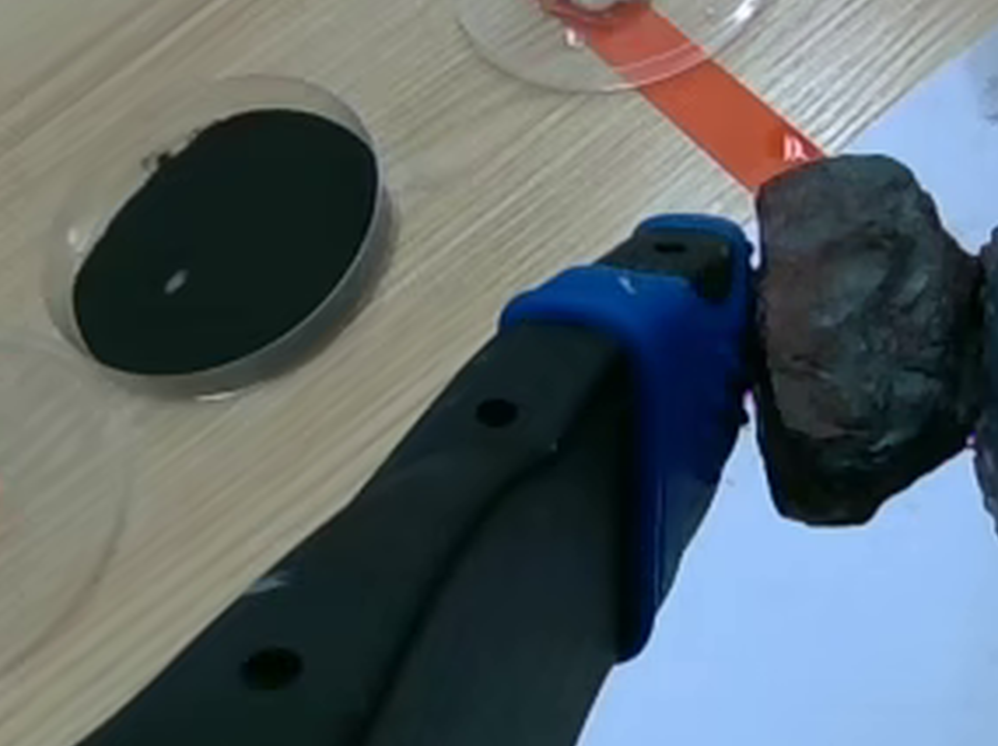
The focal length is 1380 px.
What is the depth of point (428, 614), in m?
0.08
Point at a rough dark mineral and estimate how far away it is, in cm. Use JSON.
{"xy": [873, 309], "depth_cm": 13.5}
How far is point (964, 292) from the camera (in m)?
0.14
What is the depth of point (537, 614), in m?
0.10
